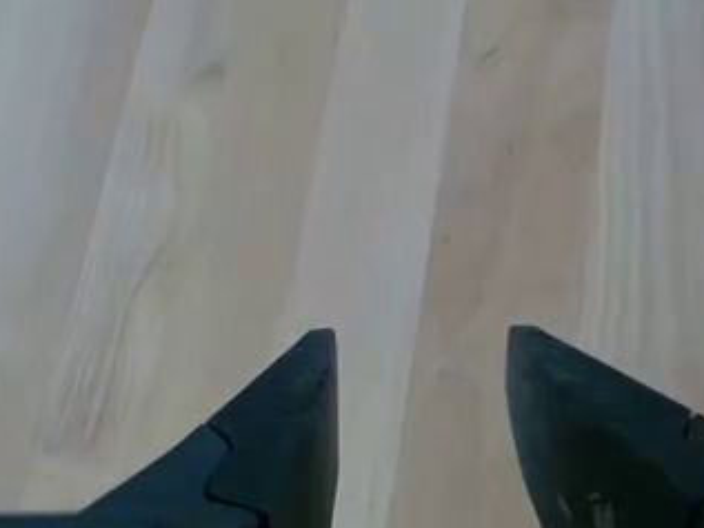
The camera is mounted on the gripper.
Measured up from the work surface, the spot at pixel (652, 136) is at 0.0 cm.
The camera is 21.2 cm above the work surface.
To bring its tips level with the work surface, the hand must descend 10.7 cm.
